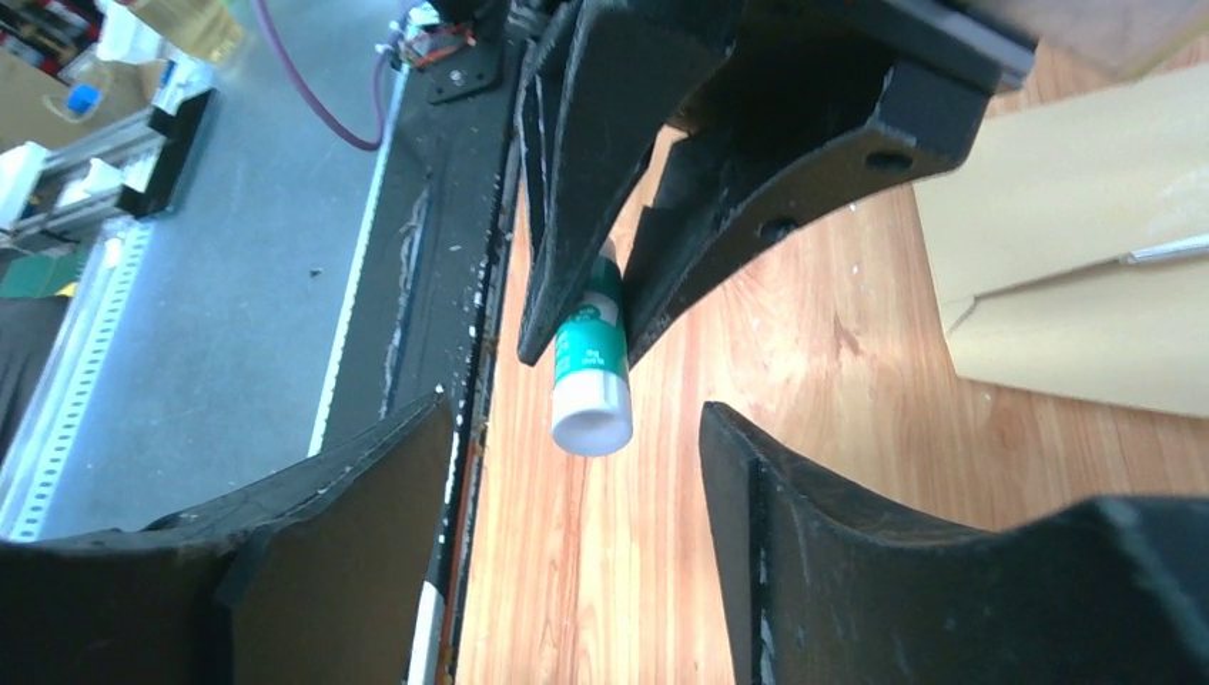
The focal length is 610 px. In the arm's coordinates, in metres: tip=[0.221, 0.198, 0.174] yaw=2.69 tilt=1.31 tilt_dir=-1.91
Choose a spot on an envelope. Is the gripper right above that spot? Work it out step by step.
Envelope: at (1084, 214)
Where the gripper would land: (573, 413)
Offset right in the image ≈ 0.166 m
Offset up in the image ≈ 0.108 m
Image right, in the arm's axes = (cos(yaw), sin(yaw)) = (cos(2.69), sin(2.69)) = (-0.900, 0.436)
Image up, in the arm's axes = (-sin(yaw), cos(yaw)) = (-0.436, -0.900)
Move = offset right · image right + offset up · image up = 0.166 · (-0.900, 0.436) + 0.108 · (-0.436, -0.900) = (-0.196, -0.025) m
New position = tip + move = (0.221, 0.198) + (-0.196, -0.025) = (0.025, 0.173) m
Length of the move = √((-0.196)² + (-0.025)²) = 0.198 m
Lined up (within 0.02 m)? 0.198 ≥ 0.02, so no
